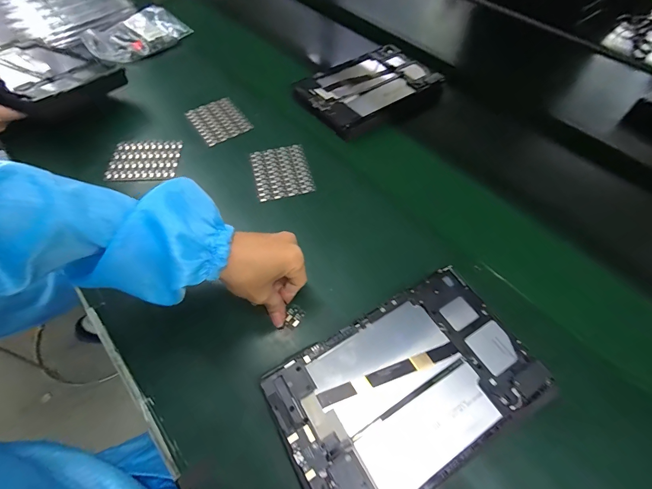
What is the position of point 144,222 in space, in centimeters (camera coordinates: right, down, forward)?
(-14.8, -1.8, 28.1)

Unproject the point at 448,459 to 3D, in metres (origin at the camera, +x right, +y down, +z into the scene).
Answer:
(0.105, 0.185, 0.294)

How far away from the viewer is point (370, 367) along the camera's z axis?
0.335 metres

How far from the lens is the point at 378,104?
57.0 cm

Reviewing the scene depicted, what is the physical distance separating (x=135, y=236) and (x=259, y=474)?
0.233 metres

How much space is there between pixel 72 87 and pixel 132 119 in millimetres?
86

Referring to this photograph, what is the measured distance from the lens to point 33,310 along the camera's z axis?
66.0 cm

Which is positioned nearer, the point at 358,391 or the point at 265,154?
the point at 358,391

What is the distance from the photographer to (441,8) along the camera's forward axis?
108.2 cm

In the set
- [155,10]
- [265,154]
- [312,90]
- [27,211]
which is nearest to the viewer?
[27,211]

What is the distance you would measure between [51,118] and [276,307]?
0.474m

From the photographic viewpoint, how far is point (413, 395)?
318mm

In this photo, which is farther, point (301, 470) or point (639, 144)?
point (639, 144)

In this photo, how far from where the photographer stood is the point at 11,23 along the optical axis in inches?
26.86

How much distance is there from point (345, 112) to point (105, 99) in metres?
0.379

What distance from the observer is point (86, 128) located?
0.549m

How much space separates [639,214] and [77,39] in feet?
3.828

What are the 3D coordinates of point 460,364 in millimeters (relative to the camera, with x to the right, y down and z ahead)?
(132, 118, 336)

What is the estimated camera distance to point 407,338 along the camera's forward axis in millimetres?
350

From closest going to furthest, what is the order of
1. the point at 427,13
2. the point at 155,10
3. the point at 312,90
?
1. the point at 312,90
2. the point at 155,10
3. the point at 427,13

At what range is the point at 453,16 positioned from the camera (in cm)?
107.6

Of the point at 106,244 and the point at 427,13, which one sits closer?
the point at 106,244

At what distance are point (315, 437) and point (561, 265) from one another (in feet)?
1.211
